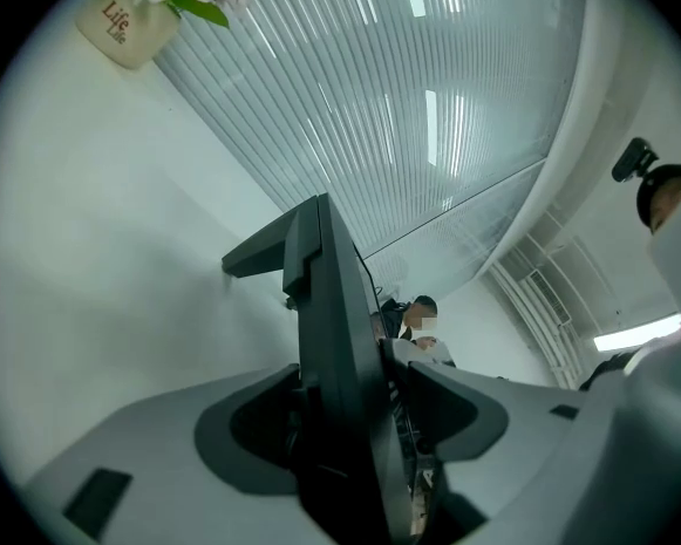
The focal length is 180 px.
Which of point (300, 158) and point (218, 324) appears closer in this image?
point (218, 324)

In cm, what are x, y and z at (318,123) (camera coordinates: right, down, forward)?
(-5.3, -32.7, 32.6)

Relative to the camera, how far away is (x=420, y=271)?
46.58 inches

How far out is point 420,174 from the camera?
535 millimetres

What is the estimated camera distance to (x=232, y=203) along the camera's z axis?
24.2 centimetres

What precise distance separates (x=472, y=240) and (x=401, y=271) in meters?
0.705

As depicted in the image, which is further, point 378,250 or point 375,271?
point 375,271

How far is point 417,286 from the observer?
144.3cm

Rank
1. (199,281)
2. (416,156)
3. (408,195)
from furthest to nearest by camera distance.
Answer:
(408,195), (416,156), (199,281)

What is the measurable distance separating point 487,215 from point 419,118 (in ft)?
3.063

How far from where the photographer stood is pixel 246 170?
353 mm

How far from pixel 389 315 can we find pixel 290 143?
1.143 meters

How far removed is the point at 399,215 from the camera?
2.192 feet

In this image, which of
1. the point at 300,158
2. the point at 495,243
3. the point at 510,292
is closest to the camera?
the point at 300,158

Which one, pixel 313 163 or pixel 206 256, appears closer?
pixel 206 256

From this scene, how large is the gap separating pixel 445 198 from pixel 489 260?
195.9cm

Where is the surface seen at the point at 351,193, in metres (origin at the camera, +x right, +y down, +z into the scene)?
(0.030, -0.241, 0.518)

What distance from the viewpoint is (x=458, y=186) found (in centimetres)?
63.6

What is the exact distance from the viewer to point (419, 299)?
1.240 meters

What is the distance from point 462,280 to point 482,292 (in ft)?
2.014

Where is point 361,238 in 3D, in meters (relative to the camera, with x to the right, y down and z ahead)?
(0.083, -0.137, 0.699)

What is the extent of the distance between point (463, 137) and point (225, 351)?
31.87 inches

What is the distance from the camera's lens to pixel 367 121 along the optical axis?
0.351 m
